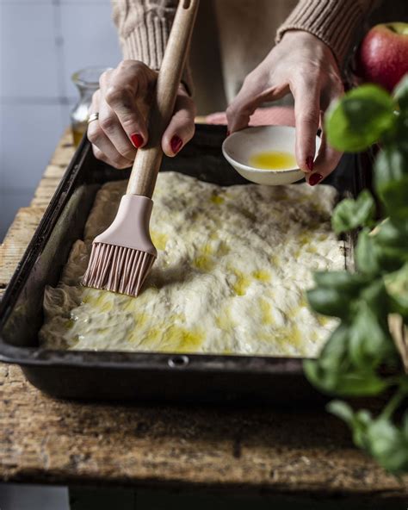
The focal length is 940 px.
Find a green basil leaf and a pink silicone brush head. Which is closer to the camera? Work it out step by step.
Green basil leaf: at (359, 118), depth ≈ 54.6 cm
Pink silicone brush head: at (123, 250), depth ≈ 75.9 cm
Depths: 54.6 < 75.9
Answer: green basil leaf
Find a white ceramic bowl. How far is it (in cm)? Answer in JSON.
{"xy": [262, 144], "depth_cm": 87.9}
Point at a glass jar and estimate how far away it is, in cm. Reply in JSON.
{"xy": [85, 99], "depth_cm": 103.8}
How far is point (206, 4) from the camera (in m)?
1.042
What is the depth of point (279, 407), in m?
0.683
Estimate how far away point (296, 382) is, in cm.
65.4
